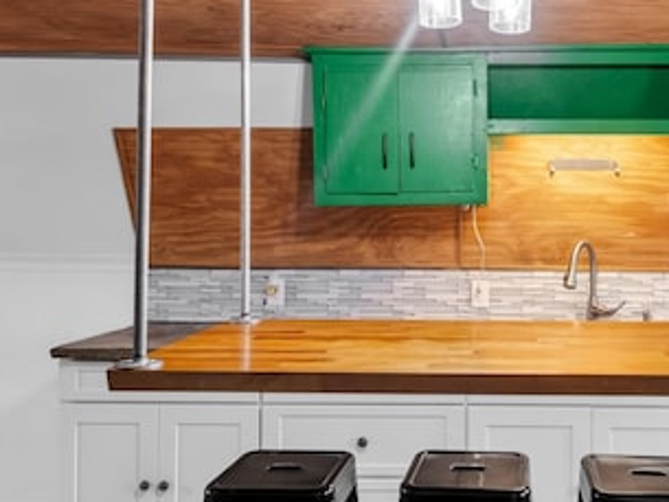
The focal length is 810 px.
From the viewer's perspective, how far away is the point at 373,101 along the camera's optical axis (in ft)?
11.4

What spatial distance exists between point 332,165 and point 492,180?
0.74 meters

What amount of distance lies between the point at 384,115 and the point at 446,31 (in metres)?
0.49

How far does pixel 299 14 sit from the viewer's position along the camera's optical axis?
2.96 m

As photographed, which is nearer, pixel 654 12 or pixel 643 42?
pixel 654 12

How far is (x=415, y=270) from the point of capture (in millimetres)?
3844

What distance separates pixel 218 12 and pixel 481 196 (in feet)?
4.18

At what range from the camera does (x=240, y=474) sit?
2.17 metres

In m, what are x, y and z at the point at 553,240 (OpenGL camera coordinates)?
(1.02, 0.05, -3.65)

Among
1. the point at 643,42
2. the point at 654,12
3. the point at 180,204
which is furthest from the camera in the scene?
the point at 180,204

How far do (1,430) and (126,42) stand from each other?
199cm

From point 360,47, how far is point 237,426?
164cm

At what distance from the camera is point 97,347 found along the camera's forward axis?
348cm

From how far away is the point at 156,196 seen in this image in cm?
397

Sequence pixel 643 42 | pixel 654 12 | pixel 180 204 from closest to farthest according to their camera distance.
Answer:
1. pixel 654 12
2. pixel 643 42
3. pixel 180 204

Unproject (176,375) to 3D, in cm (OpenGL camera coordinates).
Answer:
(-32, -26, -176)

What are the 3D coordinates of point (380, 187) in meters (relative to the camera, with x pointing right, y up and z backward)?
(0.20, 0.27, -3.49)

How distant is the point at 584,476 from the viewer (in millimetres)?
2018

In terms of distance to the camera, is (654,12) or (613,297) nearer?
(654,12)

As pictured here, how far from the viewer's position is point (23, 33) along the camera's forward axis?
3.54 meters

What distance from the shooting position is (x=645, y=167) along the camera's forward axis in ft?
11.5

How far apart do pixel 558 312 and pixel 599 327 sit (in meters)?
1.39

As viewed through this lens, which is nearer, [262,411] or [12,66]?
[262,411]
